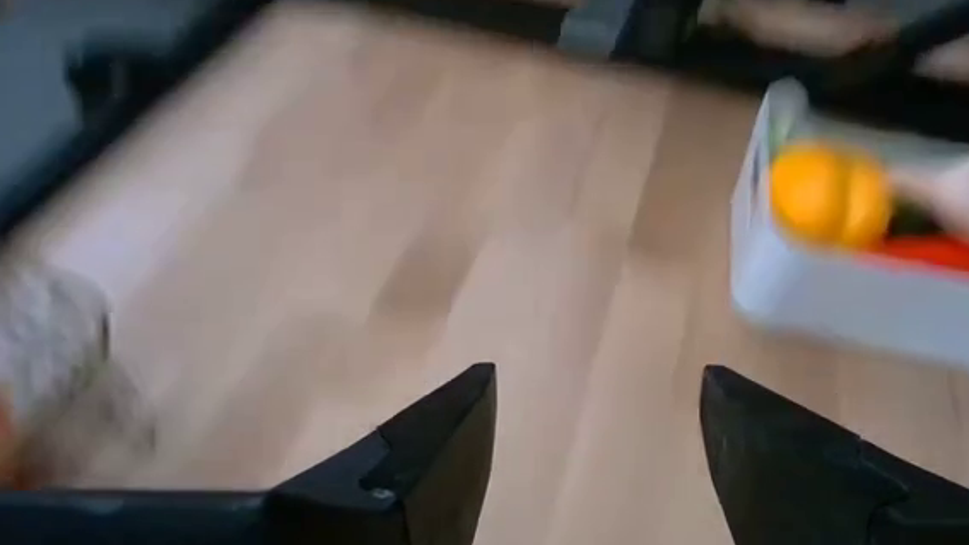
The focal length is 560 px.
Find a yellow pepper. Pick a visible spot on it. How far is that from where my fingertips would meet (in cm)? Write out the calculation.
Where the fingertips would meet: at (589, 394), depth: about 11.0 cm
Yellow pepper: at (831, 195), depth: about 28.7 cm
Forward = object depth - fingertip depth = 28.7 - 11.0 = 17.7 cm
Right of the fingertips: about 14.3 cm
Down from the fingertips: about -7.2 cm
Distance = sqrt(forward^2 + right^2 + down^2) = sqrt(17.7^2 + 14.3^2 + (-7.2)^2) = 23.9 cm
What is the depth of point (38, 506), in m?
0.036
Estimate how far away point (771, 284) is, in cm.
30.4
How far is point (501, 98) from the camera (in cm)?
47.0
